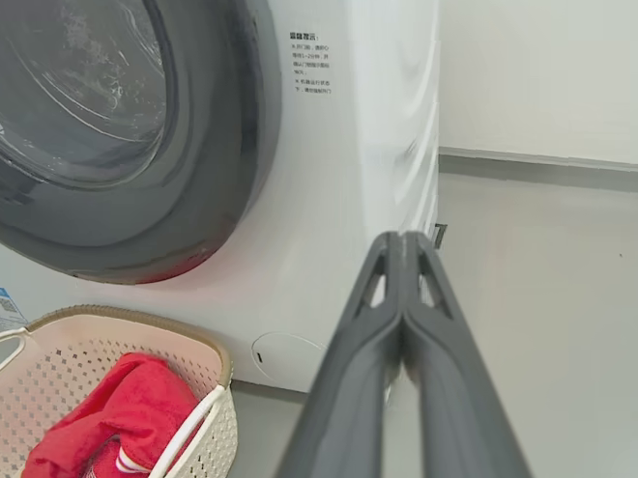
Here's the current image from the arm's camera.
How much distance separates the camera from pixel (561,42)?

Approx. 0.827 m

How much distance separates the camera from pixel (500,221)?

Approx. 0.927 m

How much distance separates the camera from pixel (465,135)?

Approx. 0.998 m

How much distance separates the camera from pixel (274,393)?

Approx. 0.649 m

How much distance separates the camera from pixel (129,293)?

Approx. 0.584 m

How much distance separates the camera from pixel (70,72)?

Approx. 0.483 m

